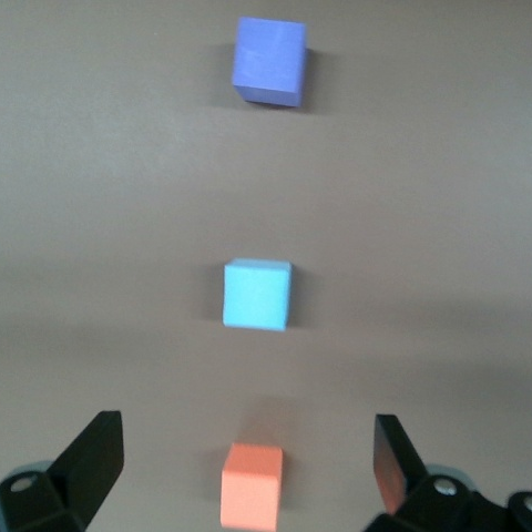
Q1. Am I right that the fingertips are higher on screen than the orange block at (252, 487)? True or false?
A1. True

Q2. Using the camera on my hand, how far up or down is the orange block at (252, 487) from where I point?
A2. Down 208 mm

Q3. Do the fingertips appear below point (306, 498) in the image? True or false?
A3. False

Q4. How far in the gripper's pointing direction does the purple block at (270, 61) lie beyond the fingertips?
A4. Roughly 249 mm

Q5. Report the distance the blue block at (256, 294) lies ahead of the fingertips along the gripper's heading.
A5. Roughly 259 mm

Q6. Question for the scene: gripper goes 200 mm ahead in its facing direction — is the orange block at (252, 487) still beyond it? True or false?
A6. True

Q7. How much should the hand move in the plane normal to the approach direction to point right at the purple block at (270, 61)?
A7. Right 4 mm; up 219 mm

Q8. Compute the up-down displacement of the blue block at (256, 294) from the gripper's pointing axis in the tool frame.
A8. Up 4 mm

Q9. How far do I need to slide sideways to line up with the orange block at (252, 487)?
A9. Left 18 mm

